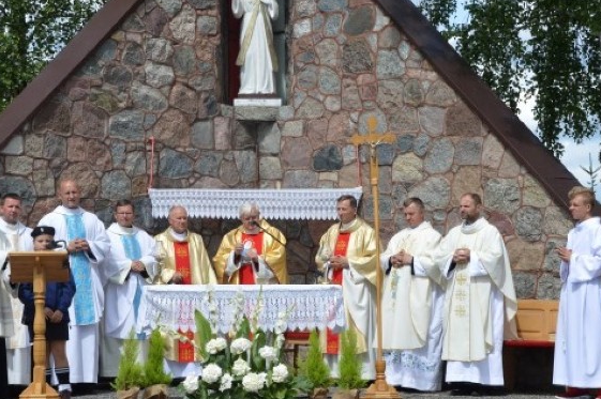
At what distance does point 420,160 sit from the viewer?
48.7 ft

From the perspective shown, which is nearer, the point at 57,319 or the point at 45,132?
the point at 57,319

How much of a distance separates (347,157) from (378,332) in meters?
3.55

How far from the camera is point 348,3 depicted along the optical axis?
50.3 ft

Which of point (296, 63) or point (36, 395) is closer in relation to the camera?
point (36, 395)

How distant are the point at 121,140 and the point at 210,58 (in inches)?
53.6

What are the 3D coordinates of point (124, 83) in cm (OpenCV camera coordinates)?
(-178, -117, 1491)

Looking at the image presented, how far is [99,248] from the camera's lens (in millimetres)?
13418

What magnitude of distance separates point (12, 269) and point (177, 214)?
3.31 m

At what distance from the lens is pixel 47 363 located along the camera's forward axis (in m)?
13.1

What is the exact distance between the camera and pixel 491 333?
13.0 m

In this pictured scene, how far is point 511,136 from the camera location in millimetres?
14261

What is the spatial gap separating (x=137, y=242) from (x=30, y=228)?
1.02m

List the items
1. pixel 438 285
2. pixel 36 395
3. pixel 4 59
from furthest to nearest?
pixel 4 59 > pixel 438 285 > pixel 36 395

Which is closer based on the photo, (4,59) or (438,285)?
(438,285)

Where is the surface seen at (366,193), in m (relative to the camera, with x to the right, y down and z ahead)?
(0.68, -0.07, 15.05)

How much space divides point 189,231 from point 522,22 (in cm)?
802

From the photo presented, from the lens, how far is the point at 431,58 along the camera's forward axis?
48.4ft

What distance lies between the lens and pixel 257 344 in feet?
37.6

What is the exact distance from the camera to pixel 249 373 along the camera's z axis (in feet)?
36.3

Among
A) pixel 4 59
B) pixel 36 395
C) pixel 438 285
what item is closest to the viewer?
pixel 36 395

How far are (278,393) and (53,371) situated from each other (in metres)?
2.73

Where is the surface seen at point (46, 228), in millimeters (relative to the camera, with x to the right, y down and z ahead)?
(-2062, 235, 11973)
